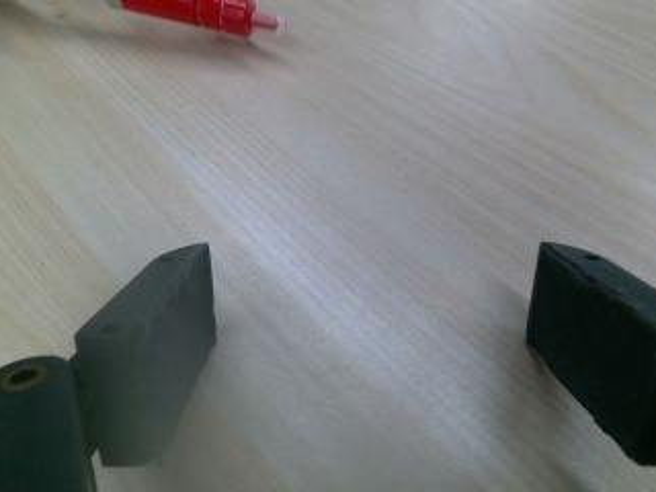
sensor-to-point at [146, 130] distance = 0.137 m
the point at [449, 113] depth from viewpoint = 0.140 m
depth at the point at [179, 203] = 0.123 m
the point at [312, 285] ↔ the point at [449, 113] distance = 0.073 m
